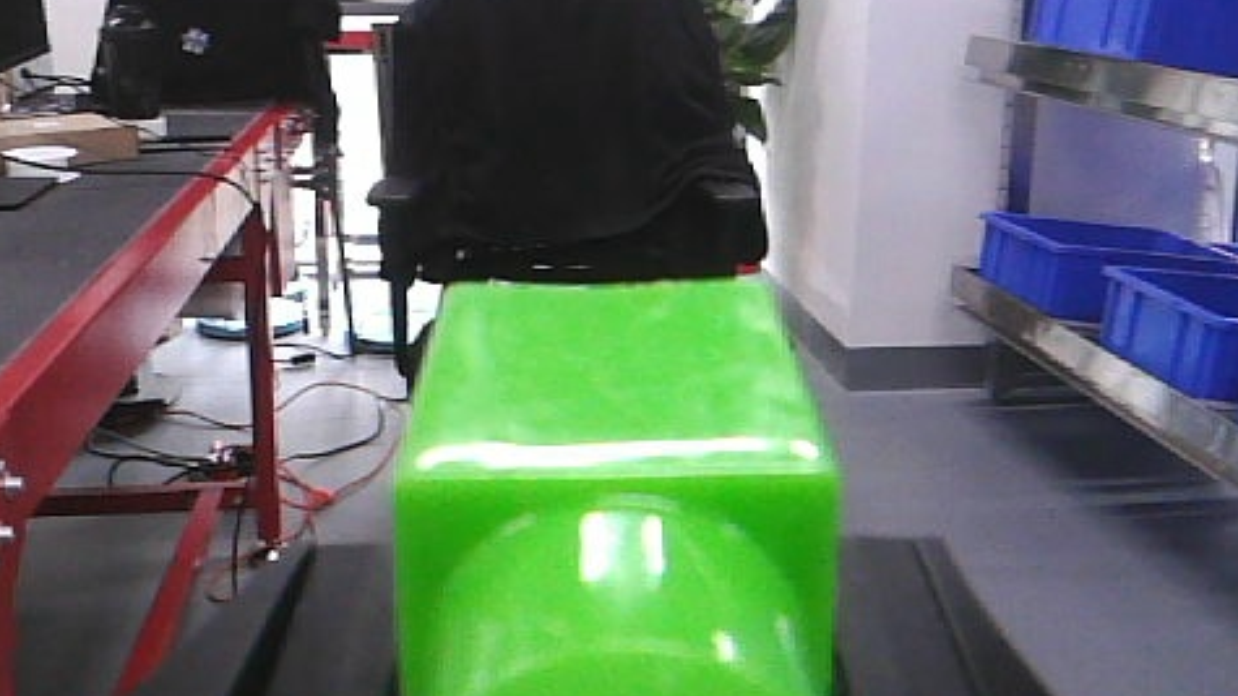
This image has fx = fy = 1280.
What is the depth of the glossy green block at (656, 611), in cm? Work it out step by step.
Actual span ≈ 3.0 cm
Edges: (400, 617), (832, 608)
Span in pixels = √((832 - 400)² + (617 - 608)²) = 432 px
Depth = focal length × actual span / span in pixels = 1280 × 3.0 / 432 = 8.9 cm
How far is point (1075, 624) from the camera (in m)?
2.35
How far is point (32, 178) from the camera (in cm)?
162.0
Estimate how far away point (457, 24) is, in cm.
203.7
